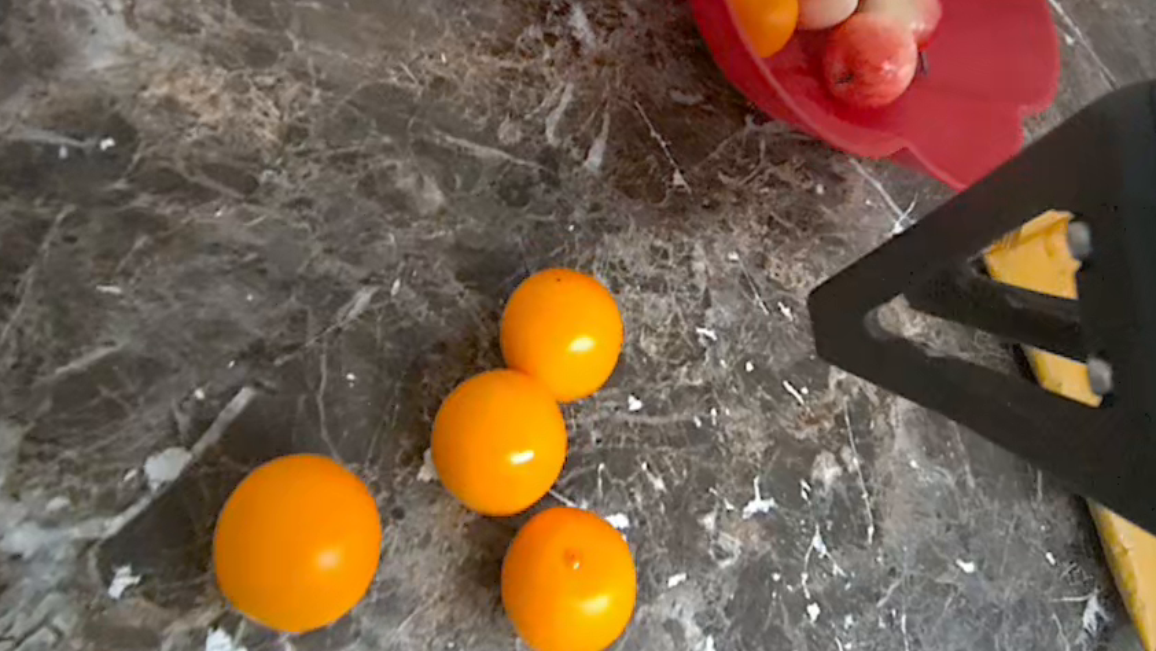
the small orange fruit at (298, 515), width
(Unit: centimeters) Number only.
3.2
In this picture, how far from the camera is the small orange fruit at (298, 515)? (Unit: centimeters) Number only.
18.4
